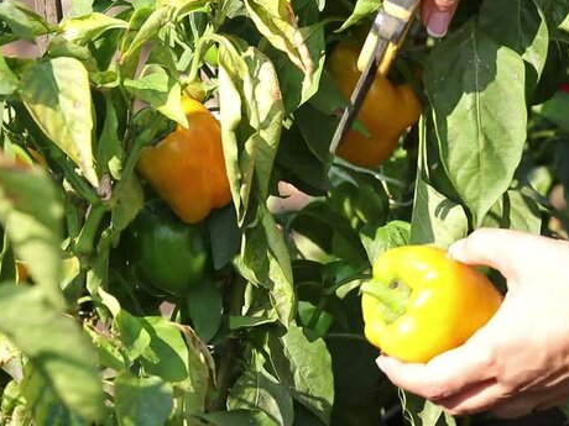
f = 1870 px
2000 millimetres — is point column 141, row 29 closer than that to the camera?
yes
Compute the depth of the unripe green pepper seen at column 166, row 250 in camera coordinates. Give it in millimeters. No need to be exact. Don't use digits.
one thousand one hundred ninety-two millimetres
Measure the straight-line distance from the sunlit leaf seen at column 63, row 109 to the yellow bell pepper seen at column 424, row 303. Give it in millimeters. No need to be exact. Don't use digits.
two hundred sixty-six millimetres
